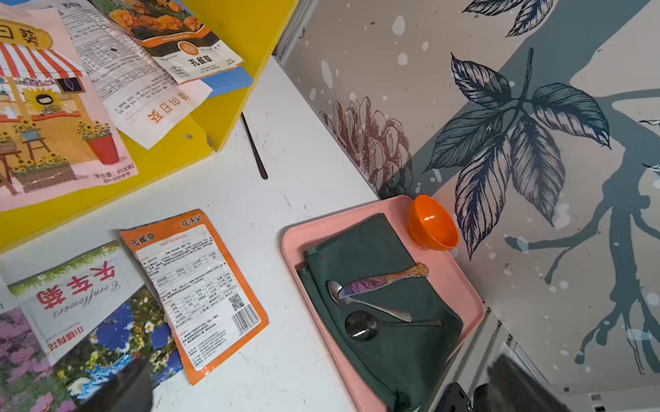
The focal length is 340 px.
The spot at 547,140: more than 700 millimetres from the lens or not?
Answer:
no
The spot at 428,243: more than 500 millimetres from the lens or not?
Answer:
yes
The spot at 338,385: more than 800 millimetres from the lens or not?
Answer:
no
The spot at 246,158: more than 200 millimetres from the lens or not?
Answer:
yes
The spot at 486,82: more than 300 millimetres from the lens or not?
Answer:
yes
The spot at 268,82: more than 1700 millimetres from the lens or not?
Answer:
no
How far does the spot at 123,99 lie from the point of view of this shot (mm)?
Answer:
301
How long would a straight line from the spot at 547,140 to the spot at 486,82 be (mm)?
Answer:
137
